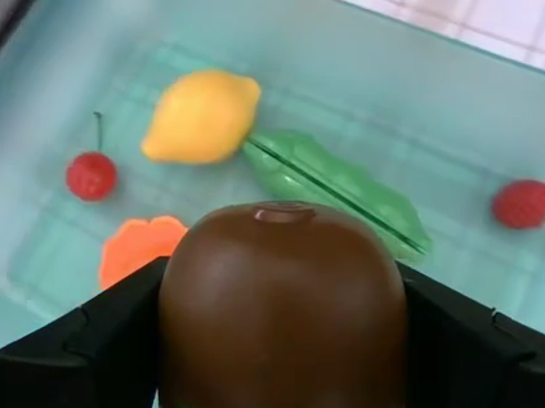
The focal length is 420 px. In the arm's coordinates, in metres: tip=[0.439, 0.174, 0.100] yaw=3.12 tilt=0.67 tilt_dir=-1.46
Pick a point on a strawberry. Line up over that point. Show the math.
Strawberry: at (523, 202)
Going straight down, the gripper lands at: (275, 279)
Error right in the image ~ 0.110 m
Error up in the image ~ 0.043 m
Image right, in the arm's axes = (cos(yaw), sin(yaw)) = (cos(3.12), sin(3.12)) = (-1.000, 0.022)
Image up, in the arm's axes = (-sin(yaw), cos(yaw)) = (-0.022, -1.000)
Move = error right * image right + error up * image up = 0.110 * (-1.000, 0.022) + 0.043 * (-0.022, -1.000) = (-0.111, -0.041) m
Goal = tip + move = (0.439, 0.174) + (-0.111, -0.041) = (0.328, 0.133) m
Length of the move = sqrt((-0.111)**2 + (-0.041)**2) = 0.118 m
Lined up to begin with (within 0.02 m)? 0.118 >= 0.02, so no
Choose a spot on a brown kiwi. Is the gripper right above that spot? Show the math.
Brown kiwi: at (281, 312)
Going straight down, the gripper lands at: (275, 279)
Error right in the image ~ 0.001 m
Error up in the image ~ -0.011 m
Image right, in the arm's axes = (cos(yaw), sin(yaw)) = (cos(3.12), sin(3.12)) = (-1.000, 0.022)
Image up, in the arm's axes = (-sin(yaw), cos(yaw)) = (-0.022, -1.000)
Move = error right * image right + error up * image up = 0.001 * (-1.000, 0.022) + (-0.011) * (-0.022, -1.000) = (-0.001, 0.011) m
Goal = tip + move = (0.439, 0.174) + (-0.001, 0.011) = (0.438, 0.185) m
Length of the move = sqrt((-0.001)**2 + 0.011**2) = 0.011 m
Lined up (within 0.02 m)? 0.011 < 0.02, so yes
